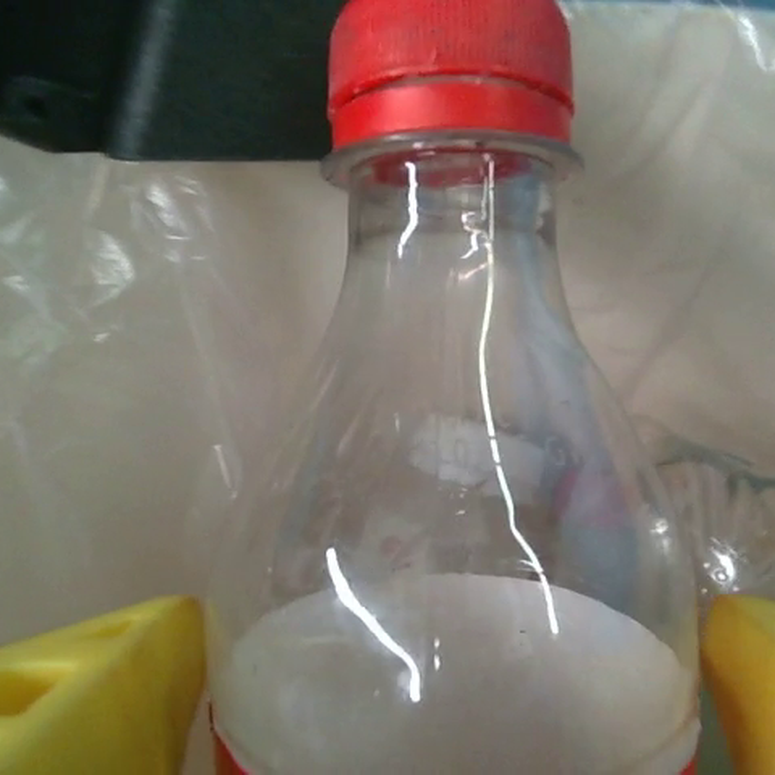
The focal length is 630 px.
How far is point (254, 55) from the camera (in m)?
0.085
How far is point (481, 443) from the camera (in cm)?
7.1
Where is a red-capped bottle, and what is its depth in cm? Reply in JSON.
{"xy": [451, 590], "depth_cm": 6.8}
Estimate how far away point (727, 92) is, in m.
0.120
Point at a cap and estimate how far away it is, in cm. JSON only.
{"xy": [418, 65], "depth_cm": 7.1}
